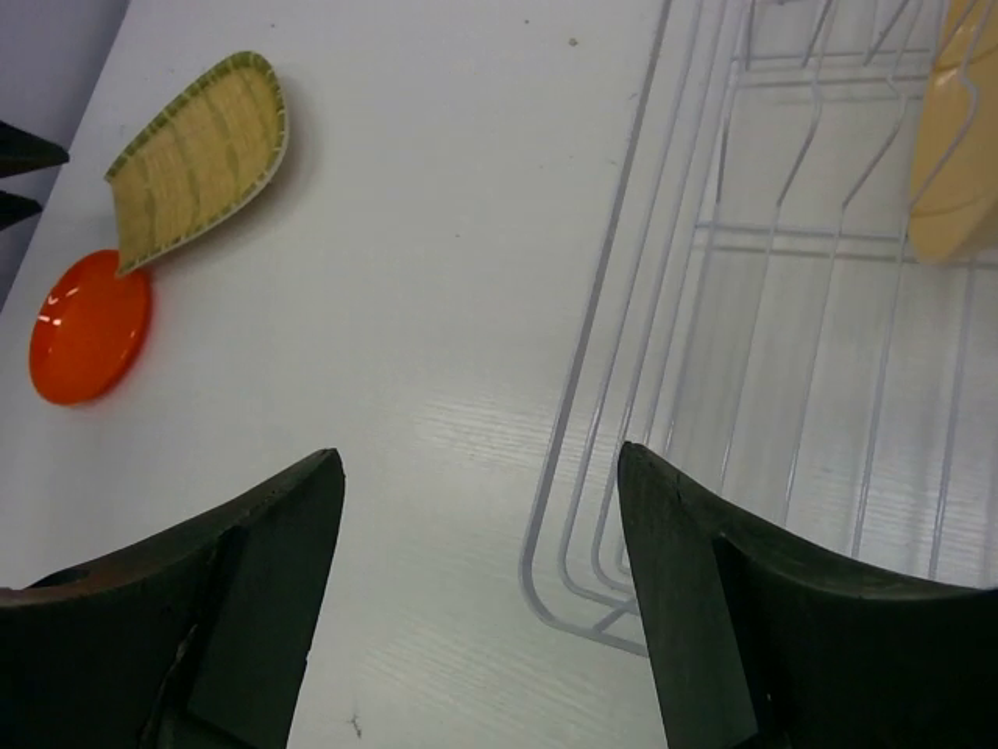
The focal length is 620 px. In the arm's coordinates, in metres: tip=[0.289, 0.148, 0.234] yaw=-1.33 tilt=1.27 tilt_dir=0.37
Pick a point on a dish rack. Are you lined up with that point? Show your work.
Dish rack: at (771, 342)
Where the gripper would land if lowered straight down: (650, 542)
Offset right in the picture: about 0.075 m
Offset up in the picture: about 0.100 m
Picture right, in the arm's axes = (cos(yaw), sin(yaw)) = (cos(-1.33), sin(-1.33)) = (0.238, -0.971)
Picture up, in the arm's axes = (-sin(yaw), cos(yaw)) = (0.971, 0.238)
Move = offset right * picture right + offset up * picture up = 0.075 * (0.238, -0.971) + 0.100 * (0.971, 0.238) = (0.115, -0.049) m
Target = tip + move = (0.289, 0.148) + (0.115, -0.049) = (0.404, 0.099) m
Length of the move = sqrt(0.115^2 + (-0.049)^2) = 0.125 m
Lined up (within 0.02 m)? 0.125 >= 0.02, so no
